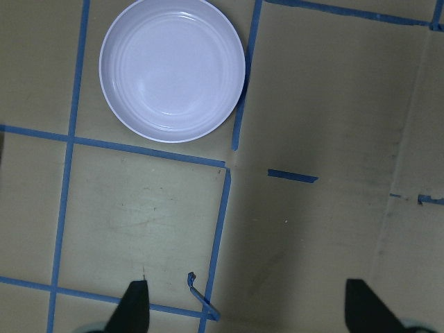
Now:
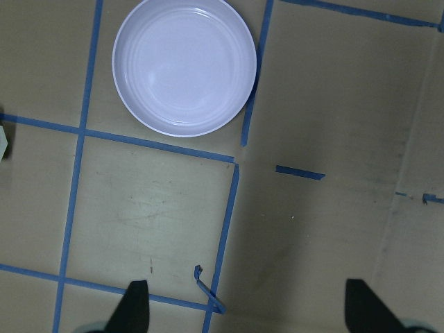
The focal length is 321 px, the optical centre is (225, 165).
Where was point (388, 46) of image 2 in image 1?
[378, 46]
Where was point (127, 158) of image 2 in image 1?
[117, 165]
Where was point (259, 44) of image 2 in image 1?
[248, 47]
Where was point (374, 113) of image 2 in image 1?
[366, 114]
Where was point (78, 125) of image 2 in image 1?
[66, 133]
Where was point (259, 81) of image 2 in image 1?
[248, 84]
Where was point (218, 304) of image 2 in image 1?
[212, 311]
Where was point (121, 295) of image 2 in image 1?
[114, 302]
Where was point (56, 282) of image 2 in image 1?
[48, 292]
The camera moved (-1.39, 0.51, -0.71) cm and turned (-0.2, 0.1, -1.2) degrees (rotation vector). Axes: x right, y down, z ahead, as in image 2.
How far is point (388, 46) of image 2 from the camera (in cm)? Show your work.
In image 1: (378, 46)
Lens distortion: small
With the camera's turn undone = (378, 46) rotated by (0.2, -0.1, 1.2) degrees = (380, 48)
Disparity in x = 380 − 388 = -8 px, too small to triangulate
Depth ≈ 45.8 cm
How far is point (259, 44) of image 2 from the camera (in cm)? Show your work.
In image 1: (248, 47)
Lens distortion: small
With the camera's turn undone = (248, 47) rotated by (0.2, -0.1, 1.2) degrees = (250, 46)
Disparity in x = 250 − 259 = -9 px, too small to triangulate
Depth ≈ 46.1 cm
